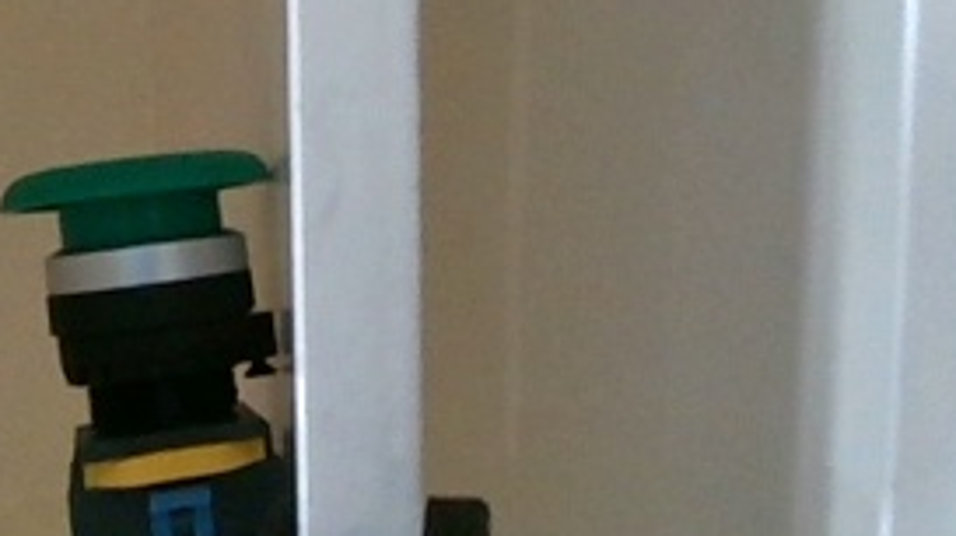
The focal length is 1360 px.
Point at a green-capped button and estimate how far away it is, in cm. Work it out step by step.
Location: (134, 201)
Edge pixels: (131, 160), (141, 244)
Apparent size = √((141 − 131)² + (244 − 160)²) = 85 px
Actual size ≈ 1.2 cm
Distance from the camera = focal length × actual size / apparent size = 1360 × 1.2 / 85 = 19.2 cm
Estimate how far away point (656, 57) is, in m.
0.217
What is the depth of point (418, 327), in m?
0.131
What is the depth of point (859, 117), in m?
0.160
